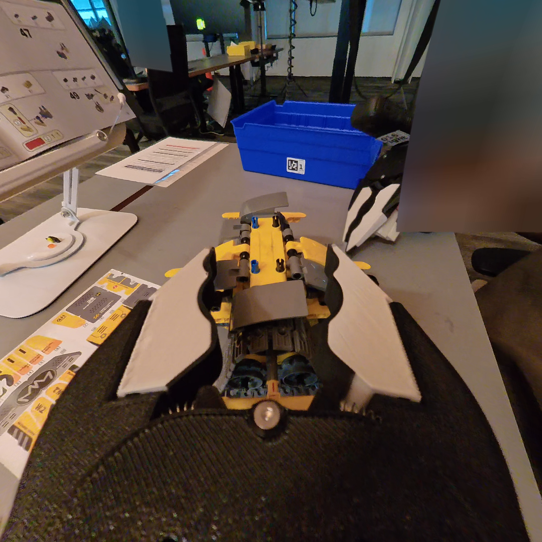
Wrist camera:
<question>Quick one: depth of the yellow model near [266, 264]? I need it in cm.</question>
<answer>15 centimetres</answer>
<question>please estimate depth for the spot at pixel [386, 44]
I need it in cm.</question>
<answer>483 centimetres</answer>
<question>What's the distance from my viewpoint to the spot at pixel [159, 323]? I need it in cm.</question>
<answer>8 centimetres</answer>
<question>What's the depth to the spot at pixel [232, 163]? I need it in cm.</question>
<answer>58 centimetres</answer>
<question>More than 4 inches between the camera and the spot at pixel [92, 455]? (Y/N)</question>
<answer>N</answer>
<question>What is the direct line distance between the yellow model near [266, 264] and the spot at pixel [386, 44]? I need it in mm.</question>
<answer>7145 millimetres</answer>
